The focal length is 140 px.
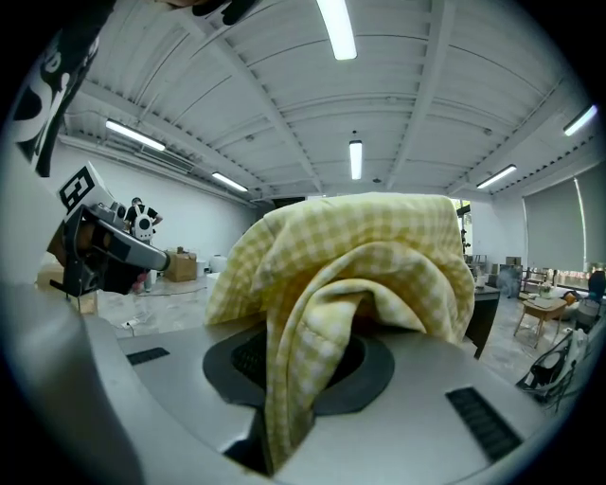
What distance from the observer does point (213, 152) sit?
2529 mm

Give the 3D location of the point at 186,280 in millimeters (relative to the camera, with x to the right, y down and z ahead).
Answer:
(-2979, 1040, 2973)

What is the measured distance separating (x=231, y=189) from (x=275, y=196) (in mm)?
1594

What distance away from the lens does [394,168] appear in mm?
2589

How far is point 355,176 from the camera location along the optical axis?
282.6cm

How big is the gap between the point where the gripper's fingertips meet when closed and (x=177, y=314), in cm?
246.3

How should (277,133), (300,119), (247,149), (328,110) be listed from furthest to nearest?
(247,149) > (277,133) > (300,119) > (328,110)

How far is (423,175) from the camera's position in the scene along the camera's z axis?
2.743m

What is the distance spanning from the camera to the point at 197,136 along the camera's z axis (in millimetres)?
2017

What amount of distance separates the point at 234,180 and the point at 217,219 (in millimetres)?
1697

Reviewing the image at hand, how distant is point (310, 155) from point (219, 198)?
3.541 meters

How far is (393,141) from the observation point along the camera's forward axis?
77.18 inches

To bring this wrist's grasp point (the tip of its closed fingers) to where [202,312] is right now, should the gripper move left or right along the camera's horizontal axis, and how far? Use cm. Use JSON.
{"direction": "left", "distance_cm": 150.6}

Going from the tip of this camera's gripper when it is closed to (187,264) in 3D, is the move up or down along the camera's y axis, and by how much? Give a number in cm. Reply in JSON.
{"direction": "down", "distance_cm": 57.0}

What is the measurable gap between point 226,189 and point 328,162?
352.7cm

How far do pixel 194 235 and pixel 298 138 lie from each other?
3.991 m

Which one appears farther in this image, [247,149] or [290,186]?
[290,186]

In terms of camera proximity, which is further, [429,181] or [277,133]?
[429,181]

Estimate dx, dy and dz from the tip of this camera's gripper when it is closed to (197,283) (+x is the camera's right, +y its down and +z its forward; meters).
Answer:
(-2.590, 1.021, 2.863)

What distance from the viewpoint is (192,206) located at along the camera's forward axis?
3627mm

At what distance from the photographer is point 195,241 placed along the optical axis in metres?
3.857

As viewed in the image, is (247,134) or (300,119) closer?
(300,119)

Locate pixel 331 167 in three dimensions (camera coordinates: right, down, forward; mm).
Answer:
(679, -1723, 3134)

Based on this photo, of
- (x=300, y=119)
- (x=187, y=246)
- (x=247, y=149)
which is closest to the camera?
(x=300, y=119)

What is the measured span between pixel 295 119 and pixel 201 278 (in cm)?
426.3

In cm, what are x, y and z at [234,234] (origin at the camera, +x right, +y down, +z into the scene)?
(-272.2, -22.2, 533.8)

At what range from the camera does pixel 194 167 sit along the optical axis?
3.046 m
